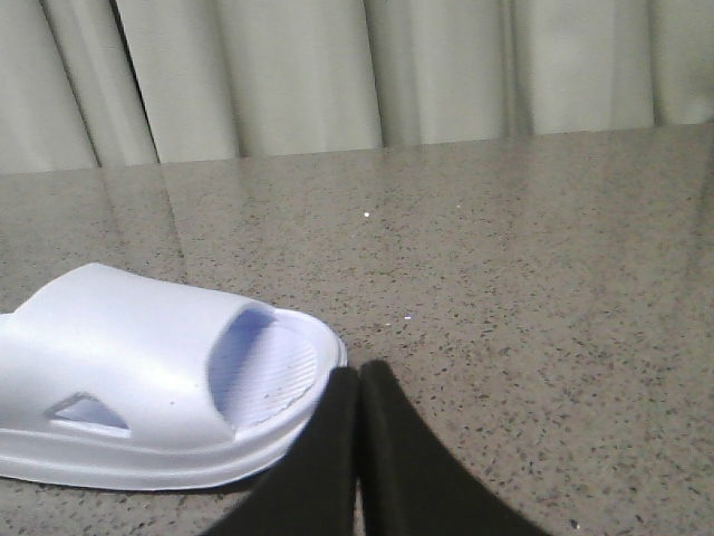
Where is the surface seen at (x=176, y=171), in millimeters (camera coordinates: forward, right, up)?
(603, -203, 93)

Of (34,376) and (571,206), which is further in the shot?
(571,206)

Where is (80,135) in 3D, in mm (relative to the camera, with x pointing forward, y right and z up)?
(638, -325, 140)

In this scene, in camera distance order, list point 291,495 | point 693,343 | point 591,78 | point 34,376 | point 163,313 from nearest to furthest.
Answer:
point 291,495, point 34,376, point 163,313, point 693,343, point 591,78

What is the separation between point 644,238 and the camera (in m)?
0.350

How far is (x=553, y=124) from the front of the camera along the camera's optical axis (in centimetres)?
60.5

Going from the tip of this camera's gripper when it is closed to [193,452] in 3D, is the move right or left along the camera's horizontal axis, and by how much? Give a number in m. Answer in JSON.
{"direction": "left", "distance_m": 0.059}

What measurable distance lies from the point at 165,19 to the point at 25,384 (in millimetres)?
484

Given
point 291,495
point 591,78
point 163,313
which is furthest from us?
point 591,78

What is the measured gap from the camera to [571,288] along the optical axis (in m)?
0.303

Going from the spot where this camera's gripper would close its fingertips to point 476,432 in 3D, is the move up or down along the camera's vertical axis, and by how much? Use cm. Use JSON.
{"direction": "down", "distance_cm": 3.7}

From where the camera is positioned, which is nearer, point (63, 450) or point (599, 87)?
point (63, 450)

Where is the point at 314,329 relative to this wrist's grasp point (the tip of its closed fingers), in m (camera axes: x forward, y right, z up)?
(0.125, -0.022, -0.001)

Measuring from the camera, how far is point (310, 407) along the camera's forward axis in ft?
0.642

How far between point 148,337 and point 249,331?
1.96 inches

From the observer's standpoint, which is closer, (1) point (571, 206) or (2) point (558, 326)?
(2) point (558, 326)

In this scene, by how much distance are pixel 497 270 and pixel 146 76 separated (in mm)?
463

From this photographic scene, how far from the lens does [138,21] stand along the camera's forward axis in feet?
1.885

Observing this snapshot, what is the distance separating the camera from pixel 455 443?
20.9 centimetres

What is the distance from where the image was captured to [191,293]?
24.8 centimetres

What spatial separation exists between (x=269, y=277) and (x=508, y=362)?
0.165 metres

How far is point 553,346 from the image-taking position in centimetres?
25.7

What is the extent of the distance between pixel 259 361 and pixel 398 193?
263 millimetres

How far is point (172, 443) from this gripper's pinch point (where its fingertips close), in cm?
10.3

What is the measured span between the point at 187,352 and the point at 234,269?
0.162 metres

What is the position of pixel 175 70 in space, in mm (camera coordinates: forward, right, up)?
(596, -201, 201)

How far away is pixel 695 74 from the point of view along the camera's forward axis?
0.589 m
